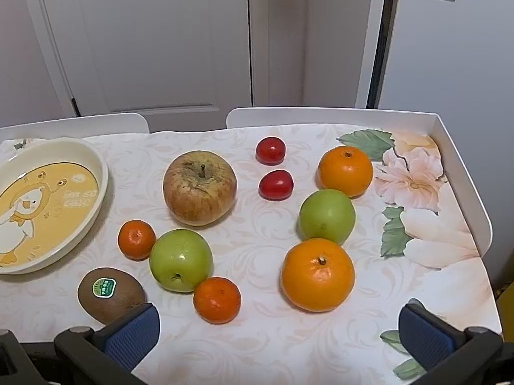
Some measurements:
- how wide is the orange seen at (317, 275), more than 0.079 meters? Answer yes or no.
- no
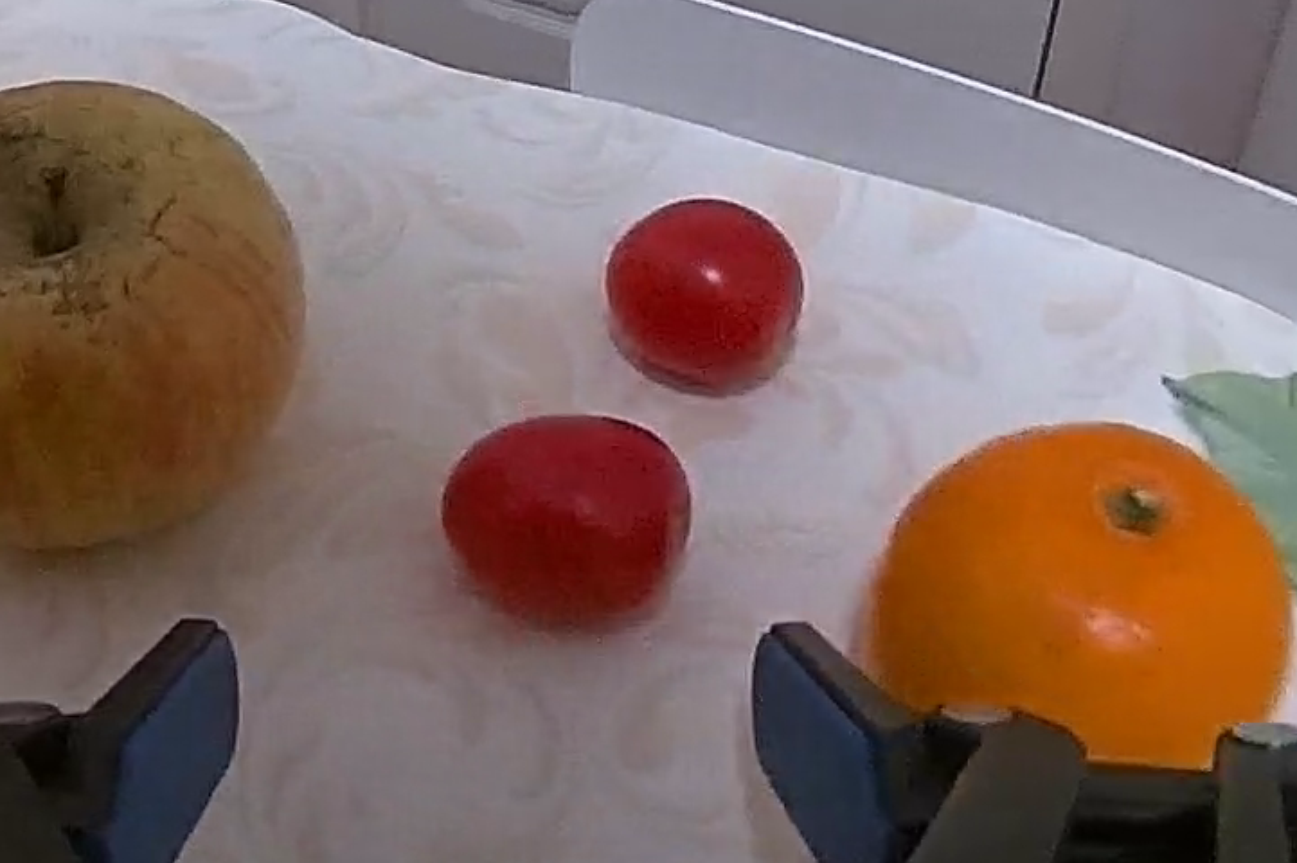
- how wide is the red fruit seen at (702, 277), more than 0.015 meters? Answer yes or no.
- yes
